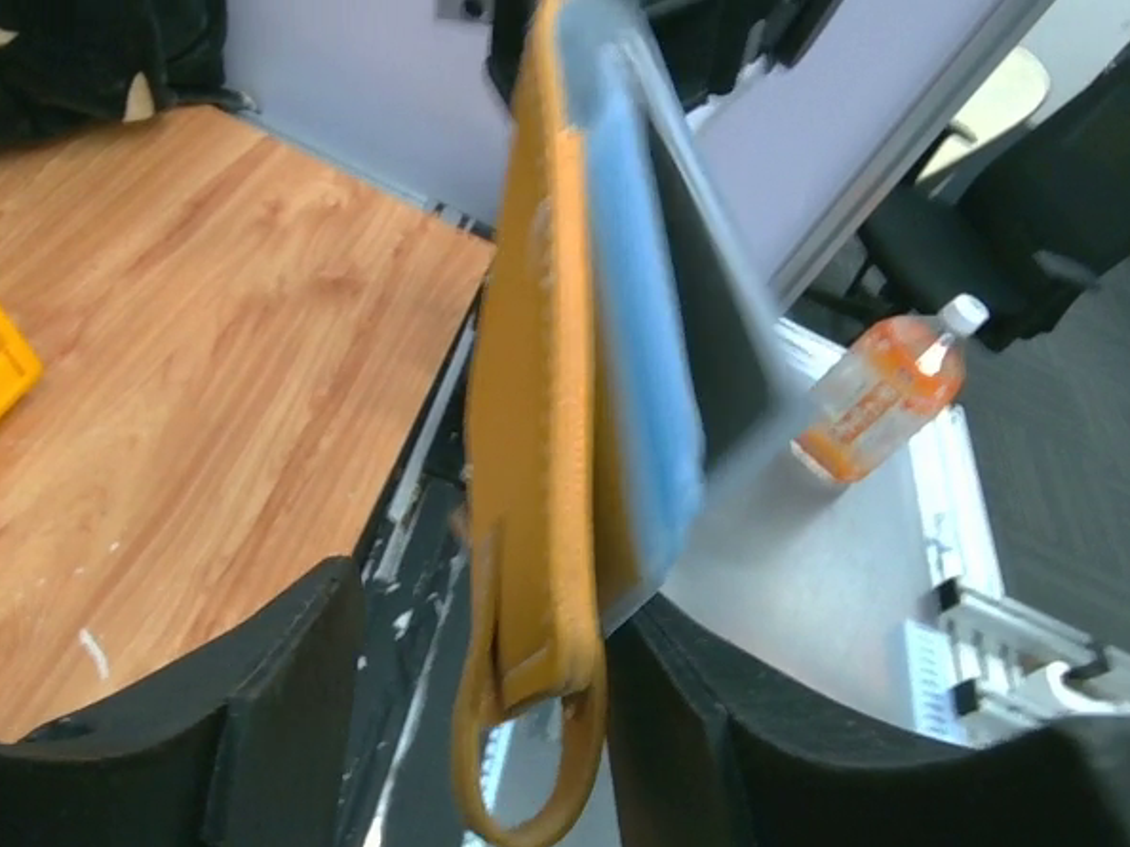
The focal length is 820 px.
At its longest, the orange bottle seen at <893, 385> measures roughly 20 centimetres.
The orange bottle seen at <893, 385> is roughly 9 centimetres across.
